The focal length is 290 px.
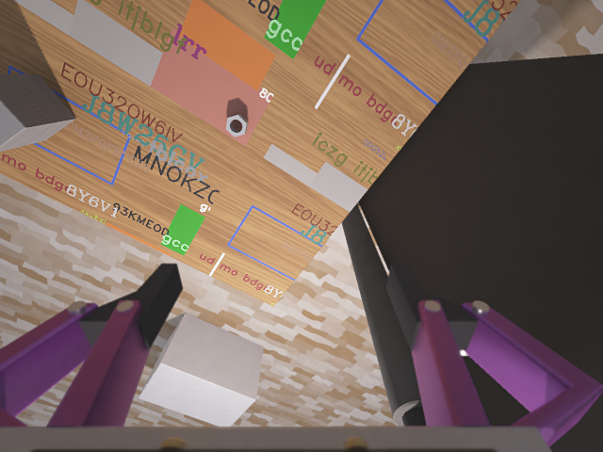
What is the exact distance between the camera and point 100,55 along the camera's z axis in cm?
27.0

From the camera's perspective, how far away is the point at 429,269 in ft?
2.265

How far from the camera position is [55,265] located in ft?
4.901

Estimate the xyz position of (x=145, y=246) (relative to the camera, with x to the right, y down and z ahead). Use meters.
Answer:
(-0.778, 0.101, 1.439)

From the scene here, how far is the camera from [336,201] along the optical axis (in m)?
0.337

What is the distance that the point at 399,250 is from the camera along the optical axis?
83.6 centimetres

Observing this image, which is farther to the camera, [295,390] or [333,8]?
[295,390]

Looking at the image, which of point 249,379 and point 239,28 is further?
point 249,379

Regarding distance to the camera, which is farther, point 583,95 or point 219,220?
point 583,95

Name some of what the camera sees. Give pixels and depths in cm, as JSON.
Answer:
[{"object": "nut", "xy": [232, 129], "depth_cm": 29.4}, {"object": "block", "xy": [29, 111], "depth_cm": 25.1}]

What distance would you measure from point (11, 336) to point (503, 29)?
9.513 ft

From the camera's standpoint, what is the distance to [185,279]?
1532mm

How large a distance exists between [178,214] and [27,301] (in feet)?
6.304

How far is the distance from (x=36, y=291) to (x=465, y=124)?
217.0 cm

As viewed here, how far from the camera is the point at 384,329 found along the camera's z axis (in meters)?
0.626

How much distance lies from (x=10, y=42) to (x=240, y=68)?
0.211 meters

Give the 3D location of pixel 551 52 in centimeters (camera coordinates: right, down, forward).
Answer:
(91.1, -63.3, 105.0)

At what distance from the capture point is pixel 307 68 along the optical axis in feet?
0.900
